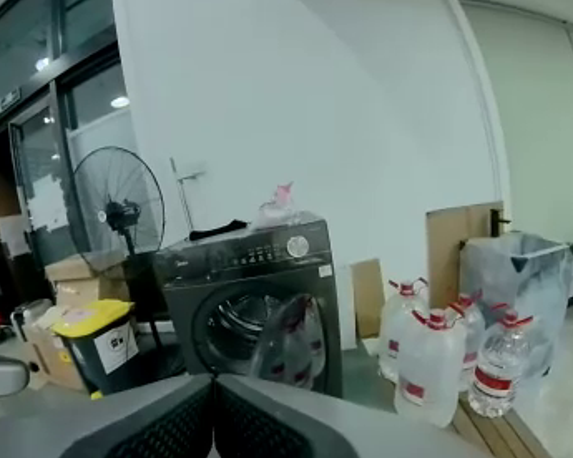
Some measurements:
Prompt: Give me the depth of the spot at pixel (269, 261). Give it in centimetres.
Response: 79.2 centimetres

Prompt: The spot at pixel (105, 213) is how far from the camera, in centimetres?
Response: 116.9 centimetres

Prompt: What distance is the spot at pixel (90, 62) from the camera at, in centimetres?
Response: 160.9 centimetres

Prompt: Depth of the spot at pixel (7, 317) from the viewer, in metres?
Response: 1.625 metres

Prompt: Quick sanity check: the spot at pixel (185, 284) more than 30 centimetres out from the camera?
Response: yes

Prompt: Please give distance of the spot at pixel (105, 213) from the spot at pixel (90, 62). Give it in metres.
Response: 1.685 metres

